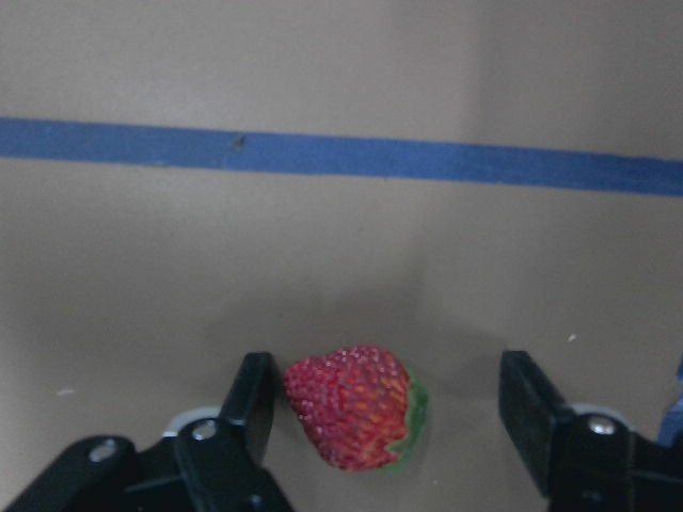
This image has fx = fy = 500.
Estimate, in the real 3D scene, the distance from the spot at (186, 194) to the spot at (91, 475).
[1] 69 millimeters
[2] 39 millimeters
[1]
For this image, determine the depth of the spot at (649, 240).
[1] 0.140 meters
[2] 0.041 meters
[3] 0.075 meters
[1]
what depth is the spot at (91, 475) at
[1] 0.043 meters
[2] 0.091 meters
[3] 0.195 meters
[2]
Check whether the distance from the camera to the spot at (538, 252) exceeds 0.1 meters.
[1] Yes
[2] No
[1]
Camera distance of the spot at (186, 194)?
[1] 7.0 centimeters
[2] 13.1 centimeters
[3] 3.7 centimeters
[2]
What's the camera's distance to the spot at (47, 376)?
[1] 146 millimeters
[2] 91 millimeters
[1]
